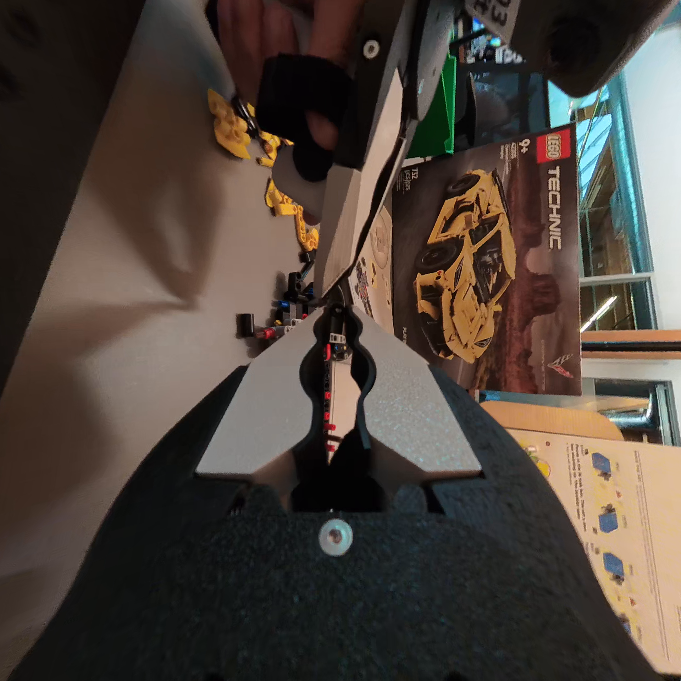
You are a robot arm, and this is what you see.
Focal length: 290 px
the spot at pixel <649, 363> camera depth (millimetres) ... 3023
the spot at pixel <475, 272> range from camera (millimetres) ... 447
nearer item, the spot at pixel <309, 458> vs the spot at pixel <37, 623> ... spot at pixel <309, 458>
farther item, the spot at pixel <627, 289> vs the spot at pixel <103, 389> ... spot at pixel <627, 289>
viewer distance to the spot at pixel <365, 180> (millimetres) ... 130
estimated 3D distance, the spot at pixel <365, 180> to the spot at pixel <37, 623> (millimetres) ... 218
